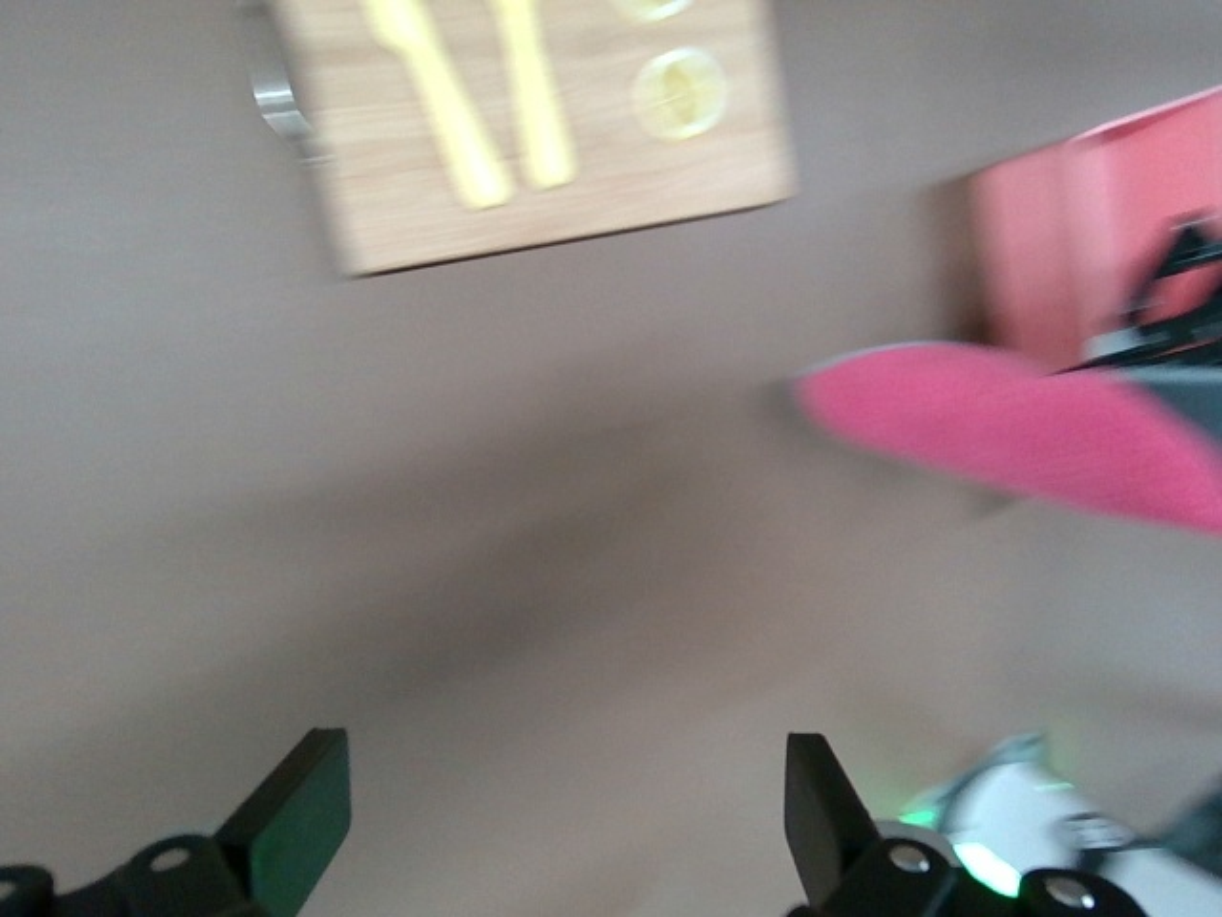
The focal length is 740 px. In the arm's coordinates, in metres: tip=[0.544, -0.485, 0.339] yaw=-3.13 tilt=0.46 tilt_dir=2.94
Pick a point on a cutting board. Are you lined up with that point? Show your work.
Cutting board: pixel (396, 214)
Spot straight below the gripper: (366, 482)
Error right in the picture ≈ 0.029 m
Error up in the picture ≈ 0.164 m
Picture right, in the arm's axes = (cos(yaw), sin(yaw)) = (cos(-3.13), sin(-3.13)) = (-1.000, -0.012)
Picture up, in the arm's axes = (-sin(yaw), cos(yaw)) = (0.012, -1.000)
Move = error right × picture right + error up × picture up = 0.029 × (-1.000, -0.012) + 0.164 × (0.012, -1.000) = (-0.027, -0.164) m
New position = tip + move = (0.544, -0.485) + (-0.027, -0.164) = (0.517, -0.649) m
Distance to move = √((-0.027)² + (-0.164)²) = 0.166 m
Lined up (within 0.02 m)? 0.166 ≥ 0.02, so no
